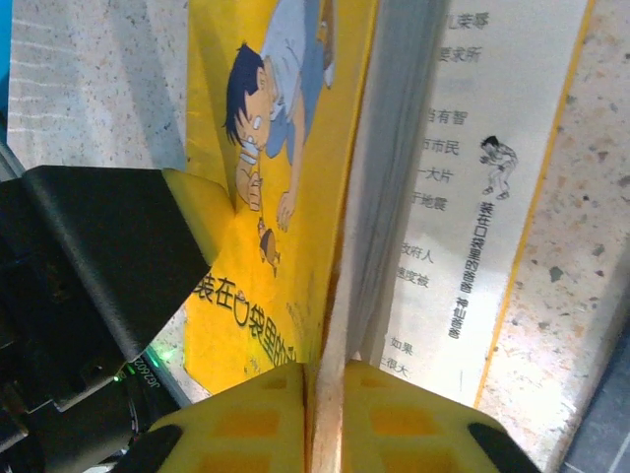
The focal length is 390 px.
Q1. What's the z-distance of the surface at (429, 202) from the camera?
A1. 4.9 inches

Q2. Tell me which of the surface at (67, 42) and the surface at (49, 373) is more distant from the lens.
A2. the surface at (67, 42)

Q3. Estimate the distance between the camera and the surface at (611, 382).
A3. 3.8 inches

